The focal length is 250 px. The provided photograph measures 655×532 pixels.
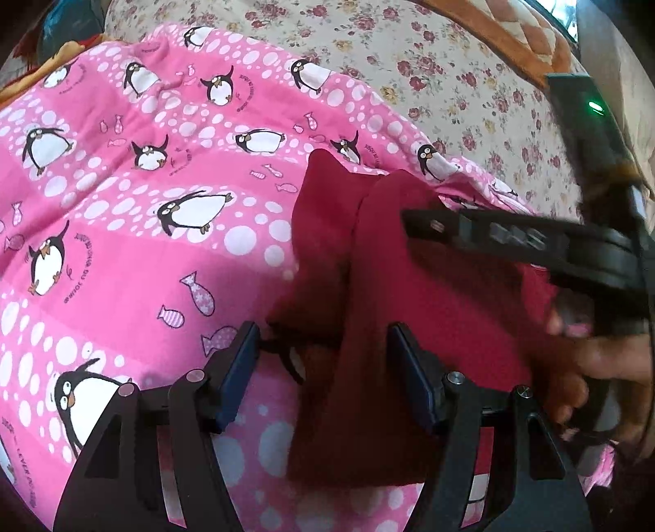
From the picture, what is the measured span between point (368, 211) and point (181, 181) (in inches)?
6.01

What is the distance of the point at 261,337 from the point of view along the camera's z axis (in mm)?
116

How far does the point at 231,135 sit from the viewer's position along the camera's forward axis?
241mm

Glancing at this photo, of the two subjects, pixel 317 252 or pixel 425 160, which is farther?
pixel 425 160

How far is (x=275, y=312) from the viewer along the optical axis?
0.384 feet

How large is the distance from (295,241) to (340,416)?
0.10 m

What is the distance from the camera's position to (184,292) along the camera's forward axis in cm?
11.3

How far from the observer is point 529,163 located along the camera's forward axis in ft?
1.02

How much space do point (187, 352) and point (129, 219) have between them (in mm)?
112

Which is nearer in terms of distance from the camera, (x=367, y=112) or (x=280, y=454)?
(x=280, y=454)

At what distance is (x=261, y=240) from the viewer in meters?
0.15

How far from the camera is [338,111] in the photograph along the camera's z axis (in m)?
0.27

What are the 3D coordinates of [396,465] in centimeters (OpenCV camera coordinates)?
(2.9, 8.0, 7.6)

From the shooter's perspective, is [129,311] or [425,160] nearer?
[129,311]

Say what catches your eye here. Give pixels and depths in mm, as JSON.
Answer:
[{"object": "cream floral bedsheet", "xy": [409, 61], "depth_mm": 257}, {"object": "pink penguin-print blanket", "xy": [122, 204], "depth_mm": 144}, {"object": "small dark red garment", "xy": [368, 295], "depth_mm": 120}]

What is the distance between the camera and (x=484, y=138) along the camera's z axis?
299 millimetres

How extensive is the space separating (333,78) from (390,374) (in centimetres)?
31.0

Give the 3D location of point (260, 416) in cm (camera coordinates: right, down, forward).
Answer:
(-2.7, 6.3, 9.1)
